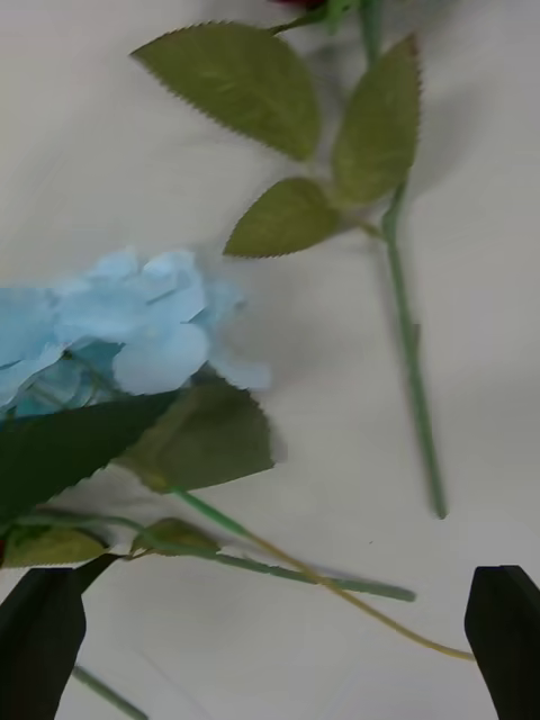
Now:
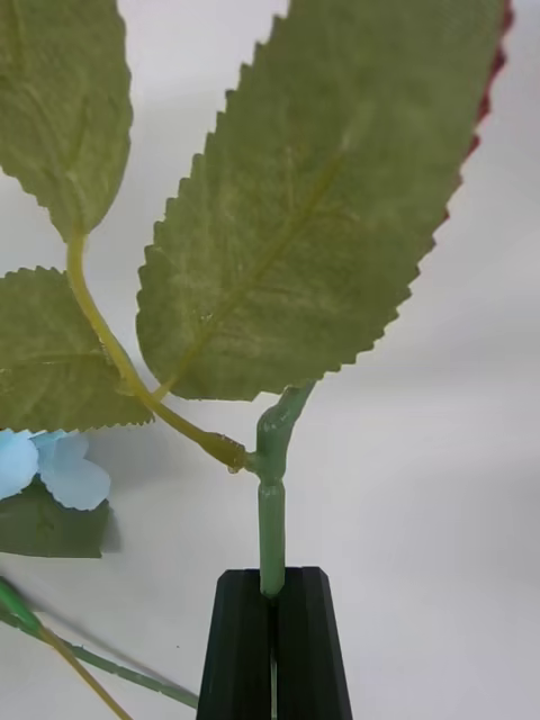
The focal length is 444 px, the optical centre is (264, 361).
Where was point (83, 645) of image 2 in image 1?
[279, 564]
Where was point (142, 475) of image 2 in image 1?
[292, 367]
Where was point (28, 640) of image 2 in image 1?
[226, 576]
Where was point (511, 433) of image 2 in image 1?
out of view
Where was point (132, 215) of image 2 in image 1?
hidden
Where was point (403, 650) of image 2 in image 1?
out of view
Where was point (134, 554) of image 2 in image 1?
[305, 455]
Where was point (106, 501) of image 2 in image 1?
[263, 408]
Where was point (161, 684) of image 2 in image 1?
[366, 585]
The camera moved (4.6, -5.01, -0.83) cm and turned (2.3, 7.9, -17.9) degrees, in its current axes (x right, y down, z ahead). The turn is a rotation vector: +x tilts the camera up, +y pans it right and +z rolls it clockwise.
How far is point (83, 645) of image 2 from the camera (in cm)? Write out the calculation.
Same point in image 1: (279, 564)
Lens distortion: small
Without the rotation = (279, 564) rotated by (-2.3, -7.9, 17.9) degrees = (150, 574)
Parallax in y = 574 - 645 = -71 px
Pixels from centre = 574 - 361 = 213 px
Depth = (focal length * move down - pixels from centre * move ahead) / parallax = (444 * (-5.01) - 213 * (-0.83)) / (-71) = (-2224.44 - (-176.79)) / (-71) = -2047.65 / (-71) = 28.8 cm
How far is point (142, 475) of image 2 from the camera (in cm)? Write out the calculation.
Same point in image 1: (292, 367)
Lens distortion: small
Without the rotation = (292, 367) rotated by (-2.3, -7.9, 17.9) degrees = (226, 383)
Parallax in y = 383 - 475 = -92 px
Pixels from centre = 383 - 361 = 22 px
Depth = (focal length * move down - pixels from centre * move ahead) / parallax = (444 * (-5.01) - 22 * (-0.83)) / (-92) = (-2224.44 - (-18.26)) / (-92) = -2206.18 / (-92) = 24.0 cm
